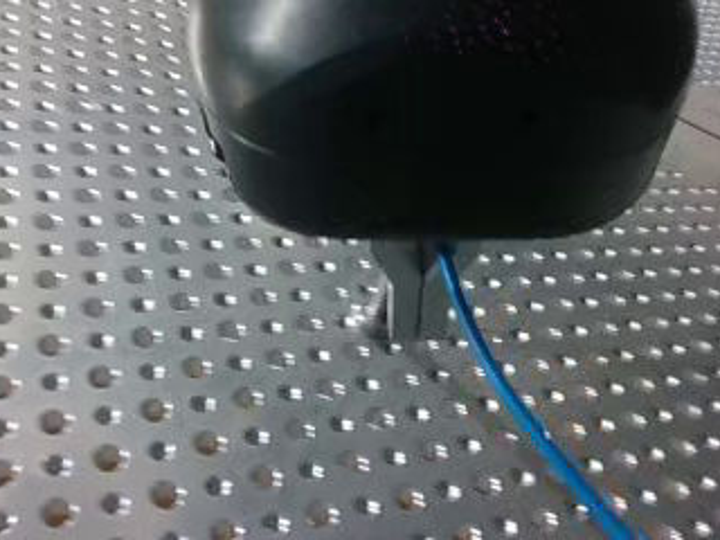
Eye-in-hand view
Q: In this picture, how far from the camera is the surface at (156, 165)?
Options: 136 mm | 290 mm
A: 290 mm
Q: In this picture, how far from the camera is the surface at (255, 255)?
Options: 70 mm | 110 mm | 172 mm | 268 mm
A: 268 mm
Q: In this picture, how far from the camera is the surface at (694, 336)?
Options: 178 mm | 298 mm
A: 298 mm
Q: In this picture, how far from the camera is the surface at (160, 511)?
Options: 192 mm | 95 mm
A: 192 mm
